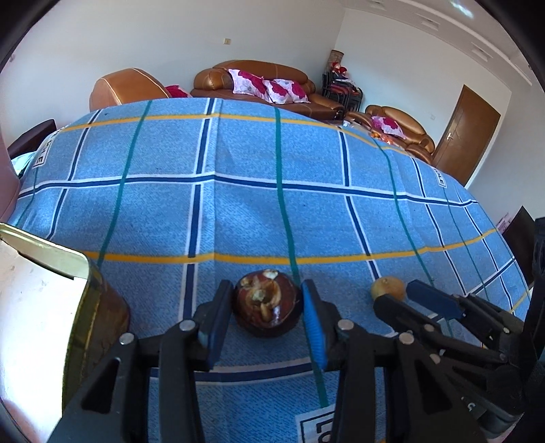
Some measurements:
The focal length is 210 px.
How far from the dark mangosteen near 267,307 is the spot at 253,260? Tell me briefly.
Straight line: 5.4 cm.
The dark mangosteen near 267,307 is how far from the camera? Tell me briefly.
The depth is 10.1 cm.
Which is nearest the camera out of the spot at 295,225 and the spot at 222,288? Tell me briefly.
The spot at 222,288 is closer.
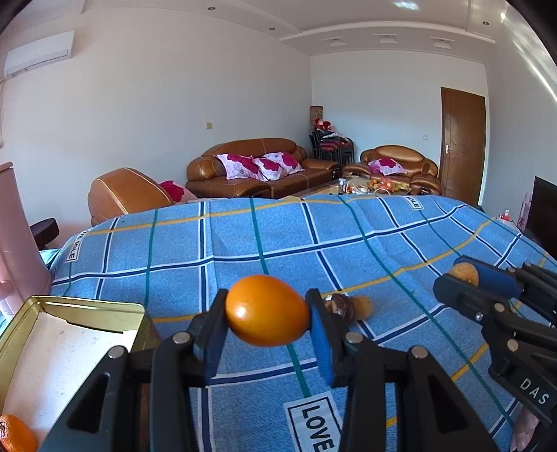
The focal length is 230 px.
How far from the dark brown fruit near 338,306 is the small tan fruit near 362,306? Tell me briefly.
Straight line: 3.0 cm.
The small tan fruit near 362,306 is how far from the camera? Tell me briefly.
The depth is 19.8 cm.
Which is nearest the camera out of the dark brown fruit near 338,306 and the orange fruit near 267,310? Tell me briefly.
The orange fruit is closer.
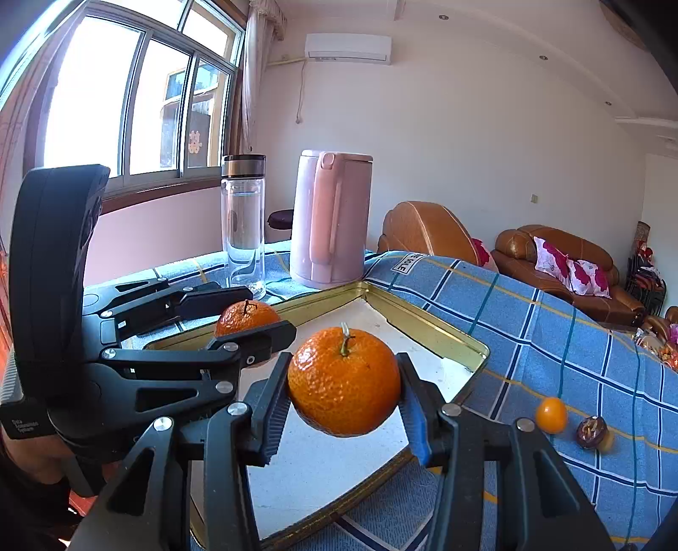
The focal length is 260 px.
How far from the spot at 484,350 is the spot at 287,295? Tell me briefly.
Straight line: 28.8 cm.
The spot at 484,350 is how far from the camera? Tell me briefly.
The depth is 23.1 cm.
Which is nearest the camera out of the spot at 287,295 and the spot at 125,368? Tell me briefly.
The spot at 125,368 is closer.
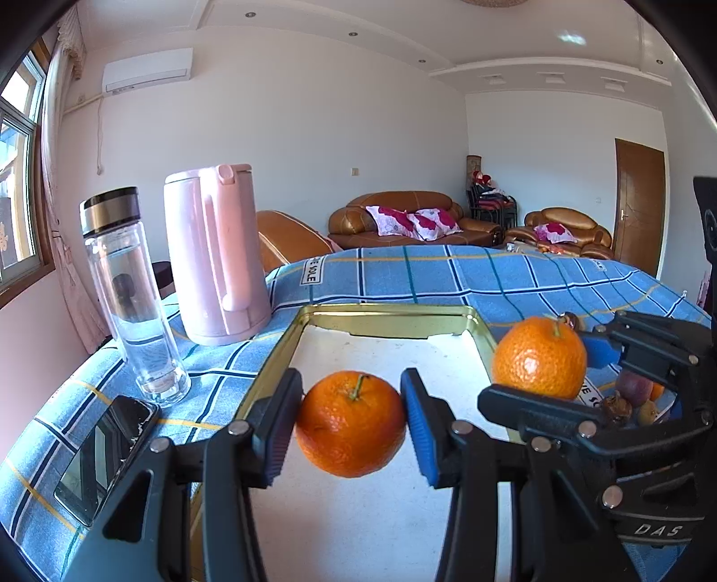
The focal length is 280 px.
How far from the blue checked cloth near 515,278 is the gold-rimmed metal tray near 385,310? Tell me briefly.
Straight line: 27.4 cm.
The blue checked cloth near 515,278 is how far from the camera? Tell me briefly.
The depth is 41.3 cm.
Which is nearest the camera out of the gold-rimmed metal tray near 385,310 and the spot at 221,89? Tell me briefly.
The gold-rimmed metal tray near 385,310 is closer.
